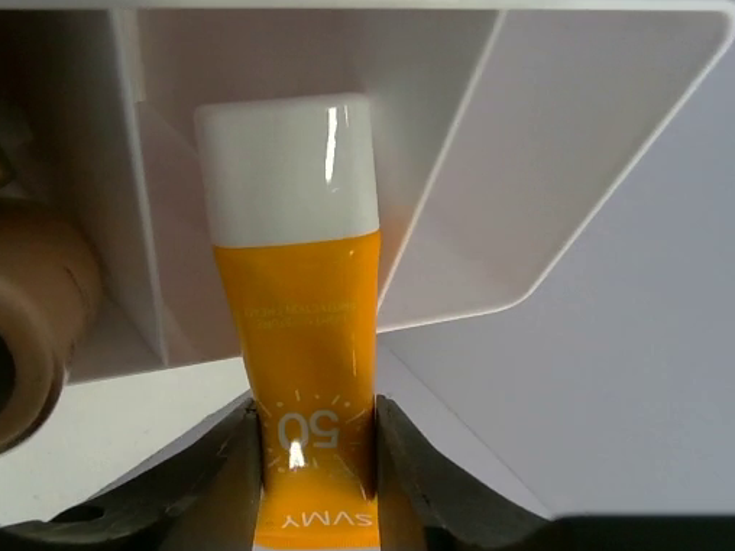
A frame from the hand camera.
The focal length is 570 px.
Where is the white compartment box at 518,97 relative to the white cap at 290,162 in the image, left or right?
right

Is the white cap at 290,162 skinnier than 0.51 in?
no

